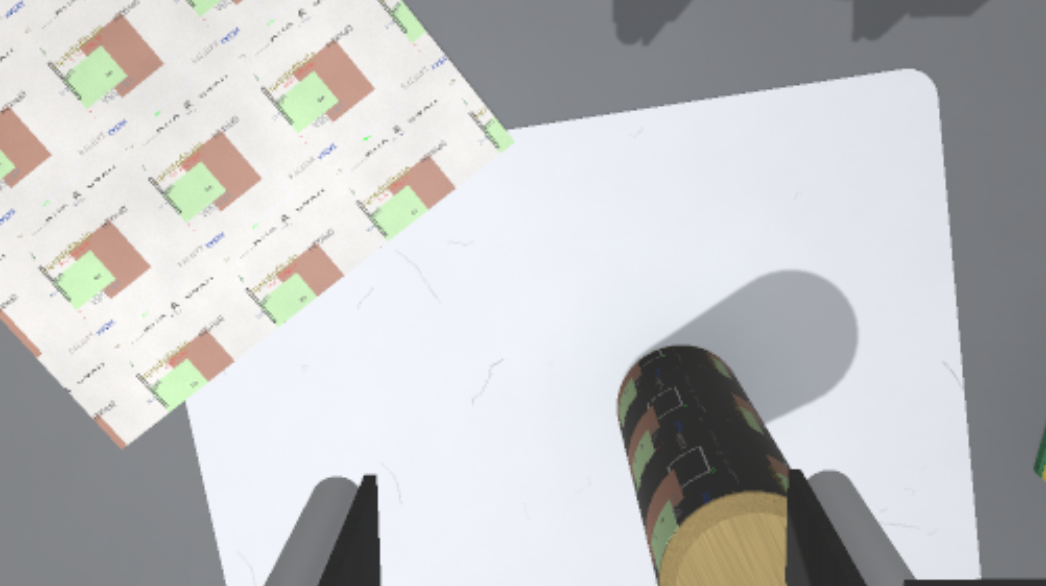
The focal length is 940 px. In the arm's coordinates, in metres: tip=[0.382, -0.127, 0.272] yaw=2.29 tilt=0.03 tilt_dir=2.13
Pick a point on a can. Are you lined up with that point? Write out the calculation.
Can: at (710, 503)
Where the gripper would land: (546, 215)
Error right in the image ~ 0.044 m
Error up in the image ~ -0.058 m
Image right, in the arm's axes = (cos(yaw), sin(yaw)) = (cos(2.29), sin(2.29)) = (-0.659, 0.752)
Image up, in the arm's axes = (-sin(yaw), cos(yaw)) = (-0.752, -0.659)
Move = error right * image right + error up * image up = 0.044 * (-0.659, 0.752) + (-0.058) * (-0.752, -0.659) = (0.015, 0.071) m
Goal = tip + move = (0.382, -0.127) + (0.015, 0.071) = (0.397, -0.056) m
Distance to move = sqrt(0.015**2 + 0.071**2) = 0.073 m
Lined up (within 0.02 m)? 0.073 >= 0.02, so no
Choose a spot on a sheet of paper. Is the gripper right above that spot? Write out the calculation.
Sheet of paper: at (134, 40)
Where the gripper would land: (546, 215)
Error right in the image ~ -0.161 m
Error up in the image ~ 0.073 m
Image right, in the arm's axes = (cos(yaw), sin(yaw)) = (cos(2.29), sin(2.29)) = (-0.659, 0.752)
Image up, in the arm's axes = (-sin(yaw), cos(yaw)) = (-0.752, -0.659)
Move = error right * image right + error up * image up = -0.161 * (-0.659, 0.752) + 0.073 * (-0.752, -0.659) = (0.051, -0.169) m
Goal = tip + move = (0.382, -0.127) + (0.051, -0.169) = (0.433, -0.296) m
Distance to move = sqrt(0.051**2 + (-0.169)**2) = 0.177 m
Lined up (within 0.02 m)? 0.177 >= 0.02, so no
